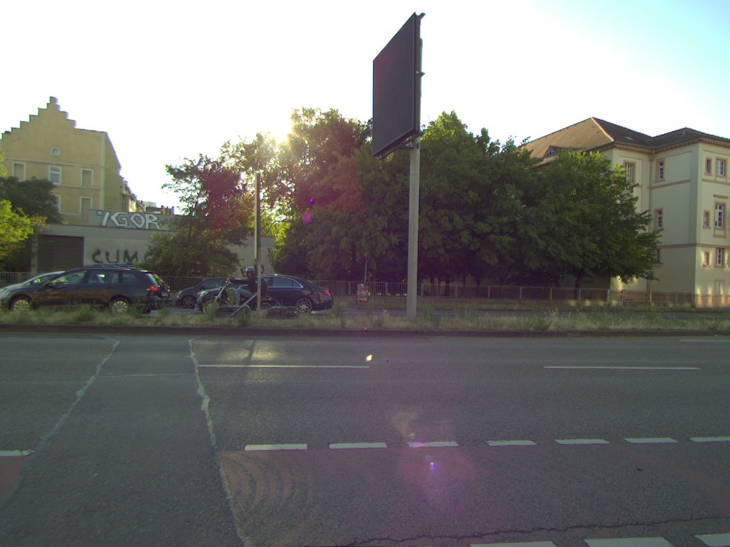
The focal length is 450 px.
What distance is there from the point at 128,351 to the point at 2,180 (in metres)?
50.6

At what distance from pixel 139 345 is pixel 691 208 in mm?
41643

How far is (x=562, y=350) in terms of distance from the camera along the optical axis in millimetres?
9075

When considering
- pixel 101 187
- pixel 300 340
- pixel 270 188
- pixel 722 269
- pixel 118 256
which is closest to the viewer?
pixel 300 340

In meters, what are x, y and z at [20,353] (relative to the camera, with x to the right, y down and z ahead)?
(-5.37, 1.21, 6.77)

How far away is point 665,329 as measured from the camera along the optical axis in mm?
12934

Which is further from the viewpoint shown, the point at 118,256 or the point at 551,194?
the point at 118,256

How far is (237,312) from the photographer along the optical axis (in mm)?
10038

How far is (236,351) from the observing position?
7.71m

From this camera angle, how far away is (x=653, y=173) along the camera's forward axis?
39487 mm

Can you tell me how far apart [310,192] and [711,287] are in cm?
3290

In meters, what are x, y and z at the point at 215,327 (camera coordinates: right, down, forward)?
(-3.32, 1.15, 9.78)

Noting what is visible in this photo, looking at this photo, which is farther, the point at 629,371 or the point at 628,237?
the point at 628,237

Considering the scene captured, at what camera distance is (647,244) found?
39546 mm

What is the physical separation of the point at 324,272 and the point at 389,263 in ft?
14.0

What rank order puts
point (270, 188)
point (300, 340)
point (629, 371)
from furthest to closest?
1. point (270, 188)
2. point (300, 340)
3. point (629, 371)

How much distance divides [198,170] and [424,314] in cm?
2065

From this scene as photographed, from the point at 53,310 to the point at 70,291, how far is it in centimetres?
227

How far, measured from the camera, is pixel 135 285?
12.6 m

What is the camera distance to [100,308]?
35.8 feet

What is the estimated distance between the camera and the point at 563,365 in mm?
7552

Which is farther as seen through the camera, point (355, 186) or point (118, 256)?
point (118, 256)

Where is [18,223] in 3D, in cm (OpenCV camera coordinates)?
(-2212, -305, 2774)
